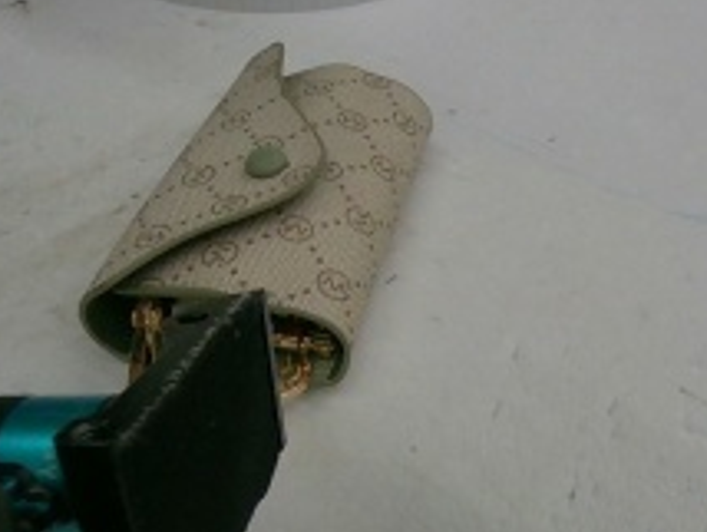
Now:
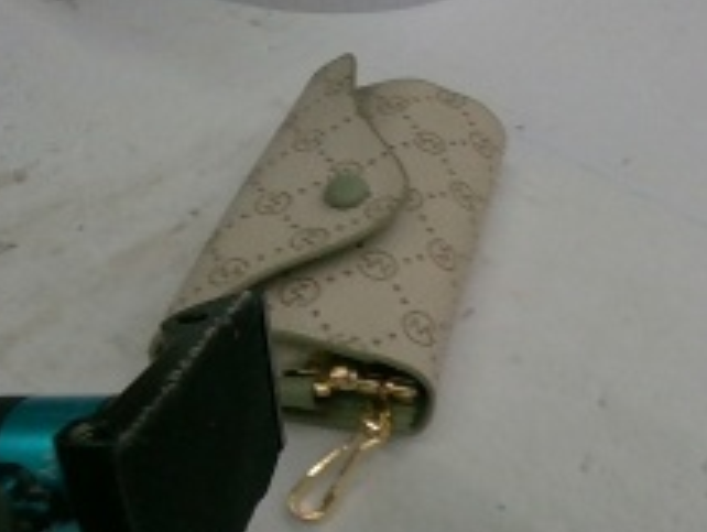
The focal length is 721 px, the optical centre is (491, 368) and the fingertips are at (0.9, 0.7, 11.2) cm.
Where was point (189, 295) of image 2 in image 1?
[116, 259]
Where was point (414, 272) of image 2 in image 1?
[331, 235]
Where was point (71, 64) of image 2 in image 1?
[22, 65]
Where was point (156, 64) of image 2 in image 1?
[104, 63]
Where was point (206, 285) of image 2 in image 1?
[131, 249]
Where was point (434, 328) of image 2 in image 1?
[349, 286]
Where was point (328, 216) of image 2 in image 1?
[248, 185]
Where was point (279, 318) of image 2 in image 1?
[201, 279]
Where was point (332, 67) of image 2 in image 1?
[262, 56]
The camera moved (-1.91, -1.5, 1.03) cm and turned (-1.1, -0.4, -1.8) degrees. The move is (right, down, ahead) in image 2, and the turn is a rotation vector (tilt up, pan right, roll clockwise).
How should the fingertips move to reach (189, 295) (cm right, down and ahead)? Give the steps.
In image 1: (116, 259)
Lens distortion: small
Without the rotation = (116, 259) rotated by (1.1, 0.4, 1.8) degrees = (125, 234)
Shift in x = 125 - 189 = -64 px
Pixels from centre = 125 - 491 = -366 px
Depth = (focal length * move right - pixels from centre * move ahead) / shift = (721 * (-1.91) - (-366) * 1.03) / (-64) = (-1377.11 - (-376.98)) / (-64) = -1000.13 / (-64) = 15.6 cm
Right of the camera = (x - centre x) * depth / focal length = (189 - 491) * 15.6 / 721 = -6.5 cm
Down from the camera = (y - centre y) * depth / focal length = (295 - 368) * 15.6 / 721 = -1.6 cm
Offset = (right, down, depth) - fingertips = (-6.5, -1.6, 15.6) - (0.9, 0.7, 11.2) = (-7.4, -2.3, 4.4) cm
Would closing now pinch that exact spot? no
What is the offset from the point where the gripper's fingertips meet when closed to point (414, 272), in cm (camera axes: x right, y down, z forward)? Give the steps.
In image 1: (331, 235)
Lens distortion: small
Without the rotation = (331, 235) rotated by (1.1, 0.4, 1.8) degrees = (340, 216)
Shift in x = 340 - 414 = -74 px
Pixels from centre = 340 - 491 = -151 px
Depth = (focal length * move right - pixels from centre * move ahead) / shift = (721 * (-1.91) - (-151) * 1.03) / (-74) = (-1377.11 - (-155.53)) / (-74) = -1221.58 / (-74) = 16.5 cm
Right of the camera = (x - centre x) * depth / focal length = (414 - 491) * 16.5 / 721 = -1.8 cm
Down from the camera = (y - centre y) * depth / focal length = (272 - 368) * 16.5 / 721 = -2.2 cm
Offset = (right, down, depth) - fingertips = (-1.8, -2.2, 16.5) - (0.9, 0.7, 11.2) = (-2.7, -2.9, 5.3) cm
Would closing now pinch that exact spot? no
